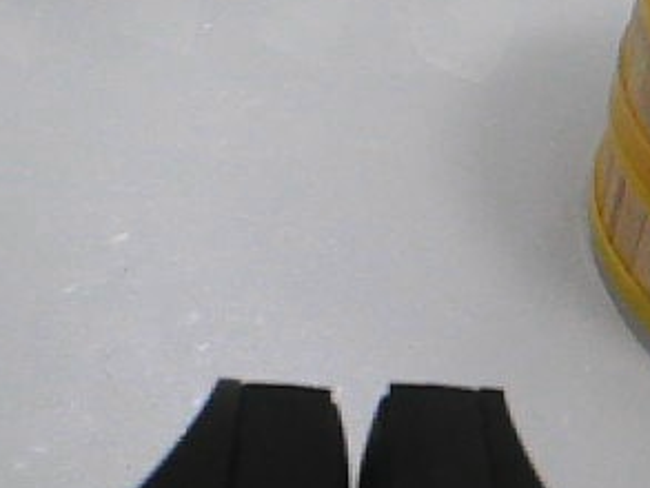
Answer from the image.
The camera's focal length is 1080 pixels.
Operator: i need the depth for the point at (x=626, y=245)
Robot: Roughly 43.2 cm
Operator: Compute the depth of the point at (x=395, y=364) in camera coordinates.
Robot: Roughly 42.7 cm
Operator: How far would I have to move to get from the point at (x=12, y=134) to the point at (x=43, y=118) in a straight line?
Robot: Roughly 1.7 cm
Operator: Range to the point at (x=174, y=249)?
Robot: Roughly 47.2 cm
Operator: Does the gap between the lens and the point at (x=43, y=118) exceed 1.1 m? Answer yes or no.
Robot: No
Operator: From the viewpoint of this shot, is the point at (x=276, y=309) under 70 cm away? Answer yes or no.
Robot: Yes
